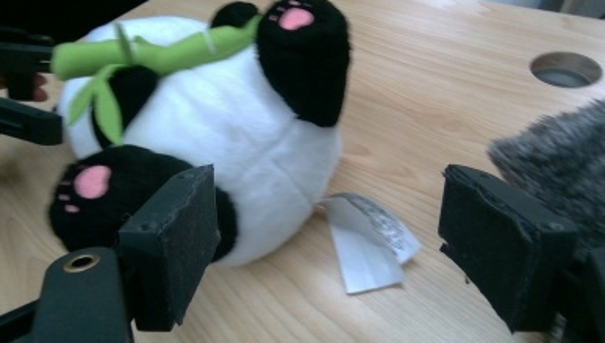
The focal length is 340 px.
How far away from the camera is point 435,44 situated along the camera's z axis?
0.331 meters

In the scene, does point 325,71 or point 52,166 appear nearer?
point 325,71

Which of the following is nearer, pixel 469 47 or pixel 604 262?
pixel 604 262

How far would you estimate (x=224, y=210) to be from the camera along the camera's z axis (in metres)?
0.164

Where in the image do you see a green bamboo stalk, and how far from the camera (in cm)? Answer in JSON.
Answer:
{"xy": [158, 49], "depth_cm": 18.0}

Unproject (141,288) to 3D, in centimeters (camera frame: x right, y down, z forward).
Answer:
(-3.2, 2.4, 6.8)

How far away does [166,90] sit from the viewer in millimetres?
173

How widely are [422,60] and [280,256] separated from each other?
22.7 cm

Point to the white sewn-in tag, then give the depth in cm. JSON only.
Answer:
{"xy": [369, 245], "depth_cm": 21.2}

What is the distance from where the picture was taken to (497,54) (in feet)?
1.004

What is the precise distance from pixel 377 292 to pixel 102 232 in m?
0.144

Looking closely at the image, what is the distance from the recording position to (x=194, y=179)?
0.288 ft

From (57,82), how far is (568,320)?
519 mm

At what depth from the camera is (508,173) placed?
0.515 feet

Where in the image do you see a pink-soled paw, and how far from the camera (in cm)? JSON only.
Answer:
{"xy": [88, 187], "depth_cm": 13.3}

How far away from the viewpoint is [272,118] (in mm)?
171

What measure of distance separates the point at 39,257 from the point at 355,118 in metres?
0.268

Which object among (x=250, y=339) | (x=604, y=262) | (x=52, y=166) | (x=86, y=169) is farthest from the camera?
(x=52, y=166)

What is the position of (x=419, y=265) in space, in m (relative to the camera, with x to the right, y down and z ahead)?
(0.069, 0.055, 0.201)

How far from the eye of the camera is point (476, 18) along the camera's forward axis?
346 millimetres
